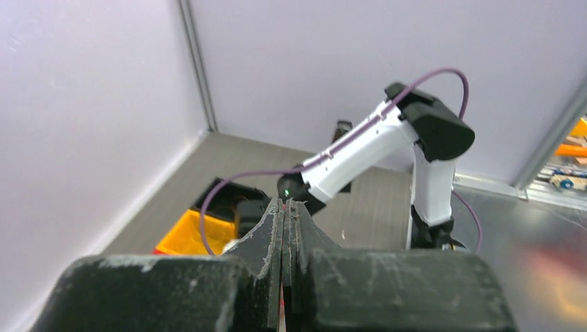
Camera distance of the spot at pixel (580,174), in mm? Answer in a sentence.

The estimated depth of the spot at pixel (580,174) from the camera is 873 mm.

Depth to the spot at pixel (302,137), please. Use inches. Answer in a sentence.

From the viewpoint of this photo, the spot at pixel (302,137) is 40.4 in away.

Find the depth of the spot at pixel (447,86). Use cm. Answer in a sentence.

The spot at pixel (447,86) lies at roughly 76.3 cm from the camera.

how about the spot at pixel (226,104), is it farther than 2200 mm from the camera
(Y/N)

N.

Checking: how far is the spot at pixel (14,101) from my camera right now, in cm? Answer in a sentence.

The spot at pixel (14,101) has a depth from the camera of 52.9 cm.

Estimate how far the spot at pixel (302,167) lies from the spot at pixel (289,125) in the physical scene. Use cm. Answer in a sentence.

A straight line from the spot at pixel (289,125) to the spot at pixel (302,167) would be 54.0 cm long.

